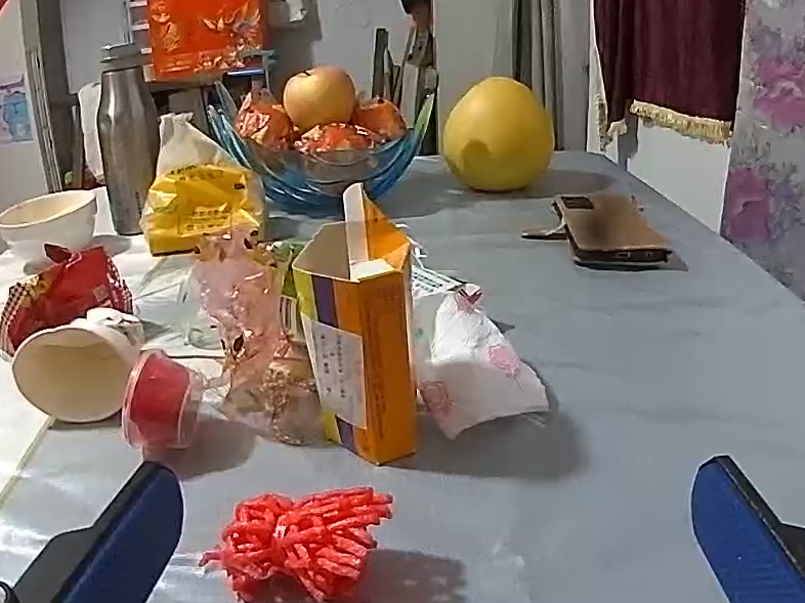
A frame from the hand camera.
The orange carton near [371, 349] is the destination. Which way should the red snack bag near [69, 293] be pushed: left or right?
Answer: right
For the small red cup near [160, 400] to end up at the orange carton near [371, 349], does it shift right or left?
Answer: right
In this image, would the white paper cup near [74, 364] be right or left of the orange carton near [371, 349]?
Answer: left
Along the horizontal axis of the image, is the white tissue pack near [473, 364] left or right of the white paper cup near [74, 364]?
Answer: right
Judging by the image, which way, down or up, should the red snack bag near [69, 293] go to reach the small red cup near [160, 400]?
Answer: down
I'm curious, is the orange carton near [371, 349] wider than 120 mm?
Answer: no
